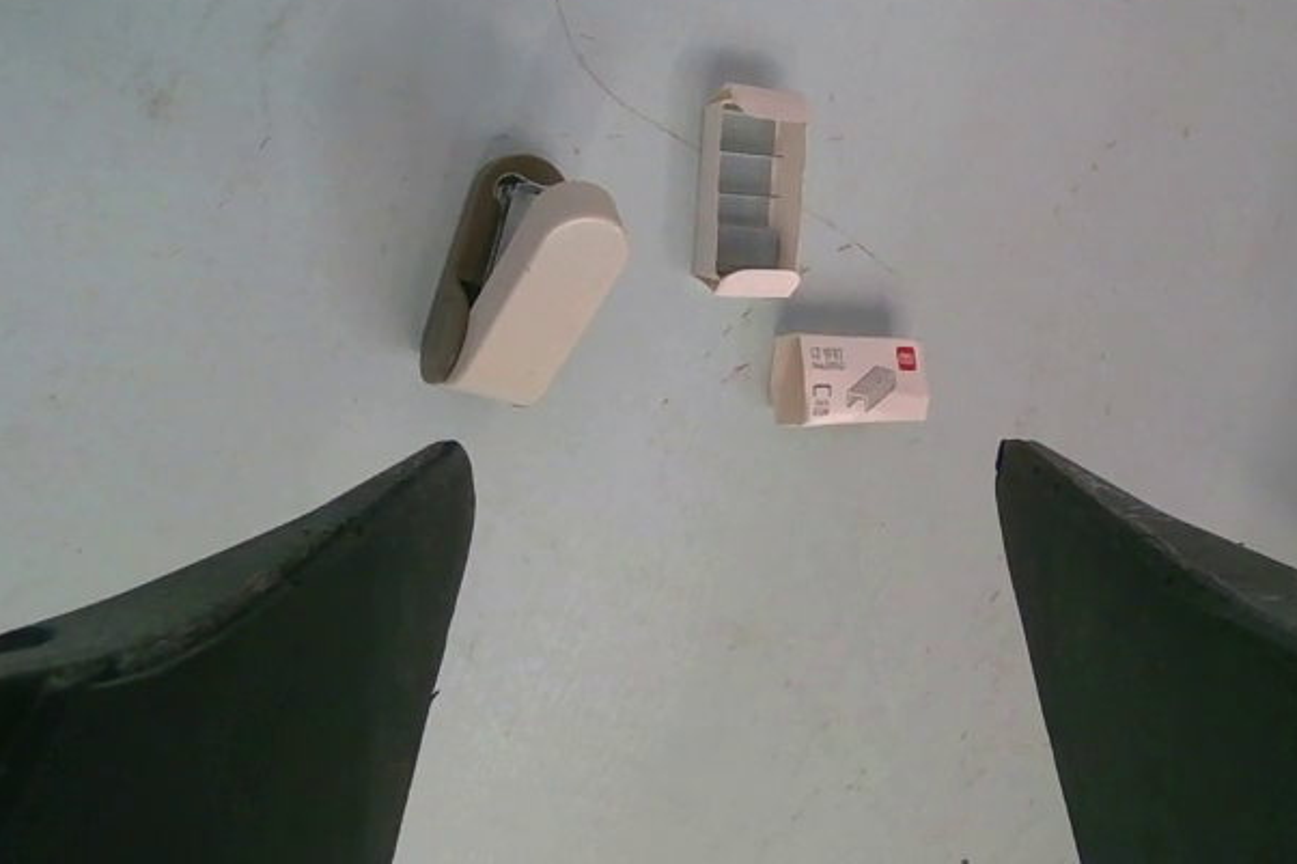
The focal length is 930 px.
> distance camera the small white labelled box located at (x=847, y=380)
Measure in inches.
12.1 in
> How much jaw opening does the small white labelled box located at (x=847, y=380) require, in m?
0.029 m
